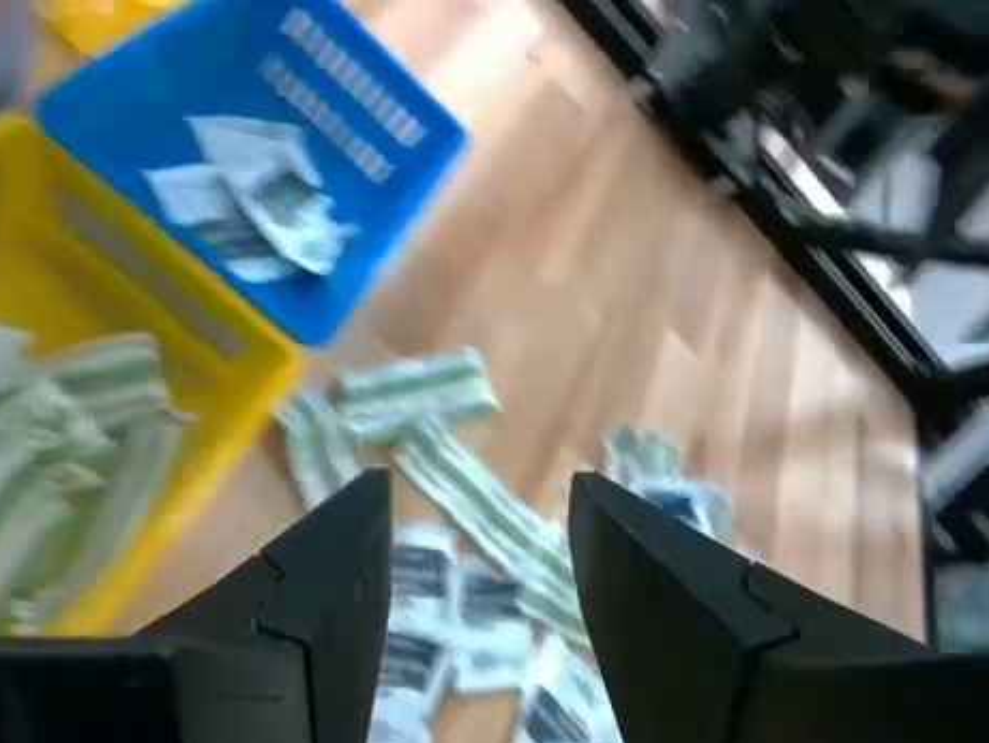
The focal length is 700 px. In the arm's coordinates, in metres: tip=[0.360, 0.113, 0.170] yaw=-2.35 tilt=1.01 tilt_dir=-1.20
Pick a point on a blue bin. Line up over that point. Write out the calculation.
Blue bin: pixel (299, 129)
Where the gripper would land: (187, 662)
Gap right in the image ≈ 0.003 m
Gap up in the image ≈ 0.235 m
Image right, in the arm's axes = (cos(yaw), sin(yaw)) = (cos(-2.35), sin(-2.35)) = (-0.703, -0.711)
Image up, in the arm's axes = (-sin(yaw), cos(yaw)) = (0.711, -0.703)
Move = gap right × image right + gap up × image up = 0.003 × (-0.703, -0.711) + 0.235 × (0.711, -0.703) = (0.165, -0.167) m
Goal = tip + move = (0.360, 0.113) + (0.165, -0.167) = (0.525, -0.054) m
Length of the move = √(0.165² + (-0.167)²) = 0.235 m
Lined up before moving (within 0.02 m)? 0.235 ≥ 0.02, so no
